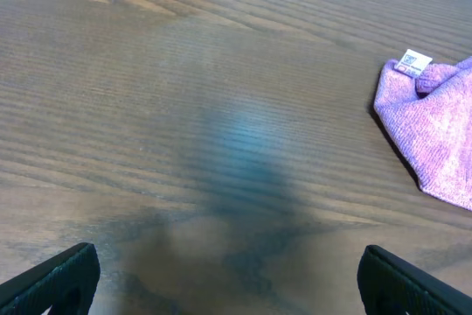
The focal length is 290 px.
[request] Relative to the gripper's current aim, how far over and up or down is the small white tag?
(A) 0.179 m right; 0.032 m up (B) 0.179 m left; 0.032 m up (C) 0.179 m left; 0.032 m down (D) 0.179 m right; 0.032 m down
[reply] A
[request] What three-part shift, in the hand's frame, reaches the soft lilac cloth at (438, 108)?
(A) 0.178 m left; 0.006 m up; 0.158 m forward (B) 0.178 m right; 0.006 m up; 0.158 m forward
[reply] B
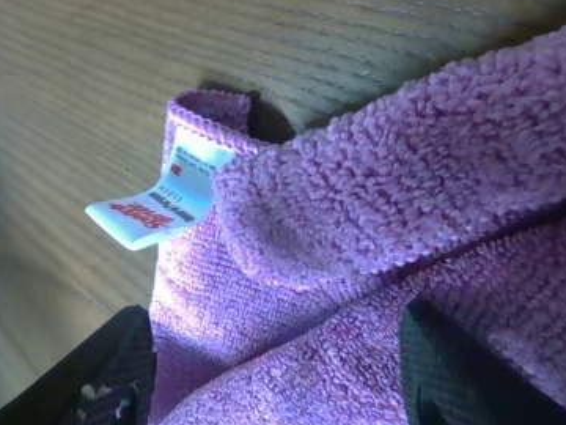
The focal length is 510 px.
[request] Relative to the gripper's current aim, how far over and up or down is the soft lilac cloth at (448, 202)?
(A) 0.032 m right; 0.026 m up (B) 0.032 m left; 0.026 m up (C) 0.032 m left; 0.026 m down (D) 0.032 m right; 0.026 m down
[reply] A
[request] What three-part shift, in the hand's frame, reaches the small white tag?
(A) 0.030 m right; 0.003 m up; 0.039 m forward (B) 0.030 m left; 0.003 m up; 0.039 m forward
[reply] B
